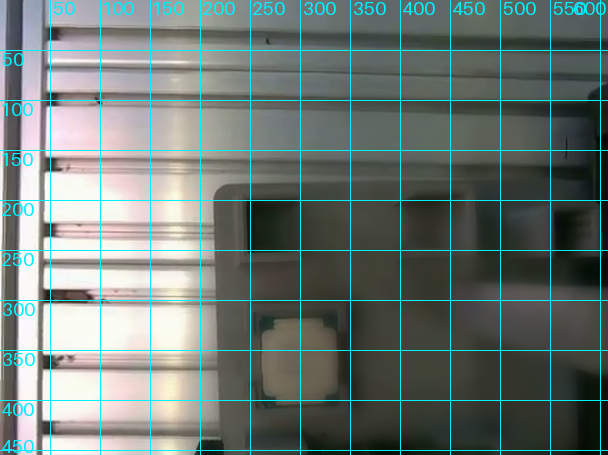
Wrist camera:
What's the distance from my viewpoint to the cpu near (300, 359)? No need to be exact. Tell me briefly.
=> Roughly 29 centimetres.
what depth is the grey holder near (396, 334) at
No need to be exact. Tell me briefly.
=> Maybe 31 centimetres.
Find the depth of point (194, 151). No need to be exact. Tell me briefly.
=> Roughly 31 centimetres.
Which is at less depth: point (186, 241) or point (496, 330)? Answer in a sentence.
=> That's point (496, 330).
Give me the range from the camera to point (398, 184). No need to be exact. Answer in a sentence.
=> It's roughly 32 centimetres from the lens.
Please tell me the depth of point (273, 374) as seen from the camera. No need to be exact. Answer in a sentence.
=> I'd say 29 centimetres.
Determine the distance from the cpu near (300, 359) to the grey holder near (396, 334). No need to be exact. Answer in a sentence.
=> They're about 6 centimetres apart.
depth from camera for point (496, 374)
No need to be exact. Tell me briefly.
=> Around 32 centimetres.
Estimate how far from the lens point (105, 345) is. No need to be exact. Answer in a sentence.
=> I'd estimate 30 centimetres.
